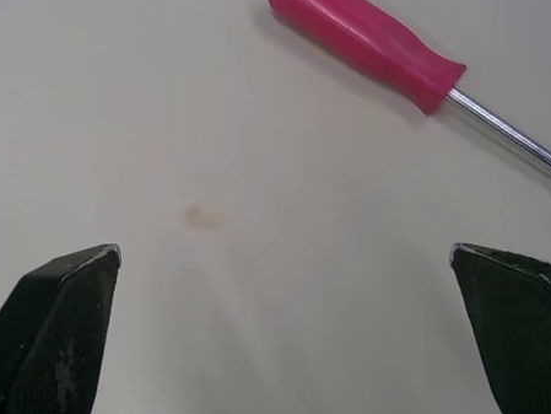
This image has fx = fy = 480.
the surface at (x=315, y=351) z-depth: 16.7 centimetres
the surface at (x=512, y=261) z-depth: 8.6 centimetres
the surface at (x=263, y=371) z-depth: 16.6 centimetres
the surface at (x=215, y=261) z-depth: 18.1 centimetres
